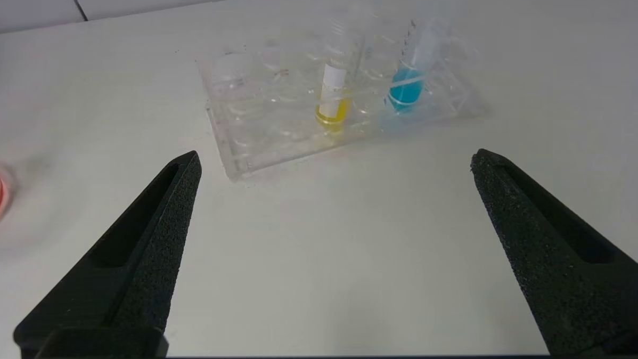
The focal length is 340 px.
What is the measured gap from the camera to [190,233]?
0.271 metres

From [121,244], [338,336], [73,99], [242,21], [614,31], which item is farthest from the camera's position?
[614,31]

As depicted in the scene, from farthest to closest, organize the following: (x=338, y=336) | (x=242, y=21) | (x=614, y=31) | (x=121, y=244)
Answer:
(x=614, y=31)
(x=242, y=21)
(x=338, y=336)
(x=121, y=244)

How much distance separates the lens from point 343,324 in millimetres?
250

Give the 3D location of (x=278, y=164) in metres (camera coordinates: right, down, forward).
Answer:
(-0.037, -0.014, 0.312)

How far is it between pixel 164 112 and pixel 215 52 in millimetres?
95

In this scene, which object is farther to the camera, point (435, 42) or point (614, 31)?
point (614, 31)

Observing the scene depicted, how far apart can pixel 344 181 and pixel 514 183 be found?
21.3 centimetres

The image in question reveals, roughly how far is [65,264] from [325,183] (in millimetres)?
211

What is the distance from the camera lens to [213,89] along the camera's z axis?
0.349 metres

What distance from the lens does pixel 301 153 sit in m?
0.319

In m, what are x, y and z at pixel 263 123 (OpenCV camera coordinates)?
(-0.054, -0.055, 0.333)

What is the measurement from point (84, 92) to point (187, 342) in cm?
26.2

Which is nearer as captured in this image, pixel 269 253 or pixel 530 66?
pixel 269 253

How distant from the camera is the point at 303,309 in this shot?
252 mm

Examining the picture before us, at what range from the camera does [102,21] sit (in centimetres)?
38.5

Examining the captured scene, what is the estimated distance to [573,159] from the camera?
352 millimetres

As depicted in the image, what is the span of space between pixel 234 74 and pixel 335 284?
0.239 metres

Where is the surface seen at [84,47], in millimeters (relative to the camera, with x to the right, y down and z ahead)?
(-255, -144, 362)

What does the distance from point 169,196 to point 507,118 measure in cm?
37.9

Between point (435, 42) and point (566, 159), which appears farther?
point (566, 159)

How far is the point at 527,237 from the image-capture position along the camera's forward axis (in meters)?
0.090

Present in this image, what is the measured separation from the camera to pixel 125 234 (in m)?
0.081
